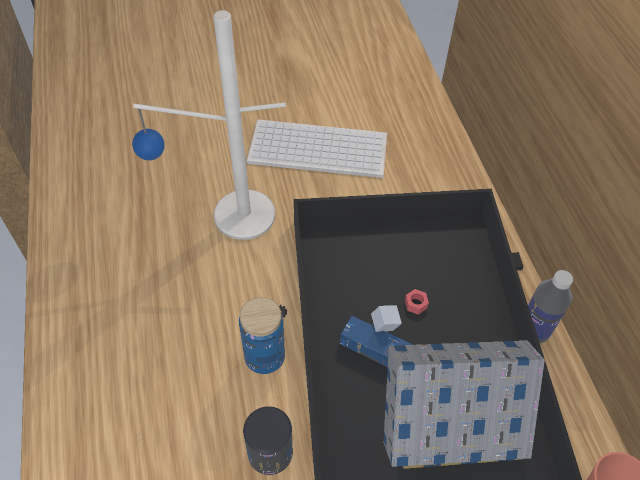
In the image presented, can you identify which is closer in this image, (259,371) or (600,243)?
(259,371)

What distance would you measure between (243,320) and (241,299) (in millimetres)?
202

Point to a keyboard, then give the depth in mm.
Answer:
(318, 148), 1490 mm

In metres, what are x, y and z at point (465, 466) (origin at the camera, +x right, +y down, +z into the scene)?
(0.237, 0.369, 1.093)

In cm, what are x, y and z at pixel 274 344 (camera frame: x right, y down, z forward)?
(-7.5, 17.2, 110.5)

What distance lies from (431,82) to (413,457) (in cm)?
97.9

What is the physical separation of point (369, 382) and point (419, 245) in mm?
319

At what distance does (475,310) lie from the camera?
4.159 ft

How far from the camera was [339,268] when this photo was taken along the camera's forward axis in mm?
1318

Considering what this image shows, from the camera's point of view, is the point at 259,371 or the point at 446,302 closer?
the point at 259,371

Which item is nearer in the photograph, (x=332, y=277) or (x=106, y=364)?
(x=106, y=364)

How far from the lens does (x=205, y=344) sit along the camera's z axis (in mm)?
1218

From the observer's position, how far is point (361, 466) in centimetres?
109.0

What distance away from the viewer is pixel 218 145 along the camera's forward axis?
151.3 cm

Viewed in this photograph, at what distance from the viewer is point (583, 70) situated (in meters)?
1.56

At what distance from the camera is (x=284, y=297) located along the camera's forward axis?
50.40 inches

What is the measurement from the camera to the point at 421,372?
0.95 m

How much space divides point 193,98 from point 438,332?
0.81m

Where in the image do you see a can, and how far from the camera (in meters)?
(268,440), 1.004 meters
